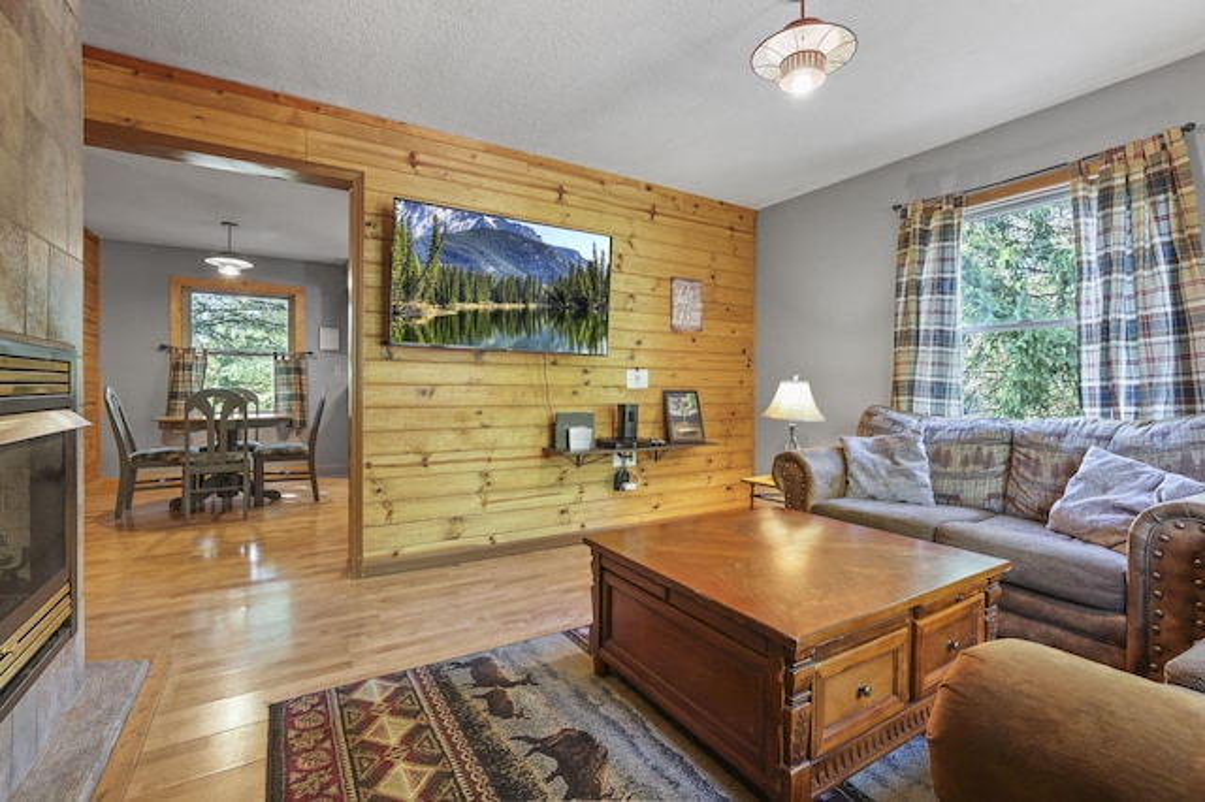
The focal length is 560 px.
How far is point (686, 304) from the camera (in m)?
4.203
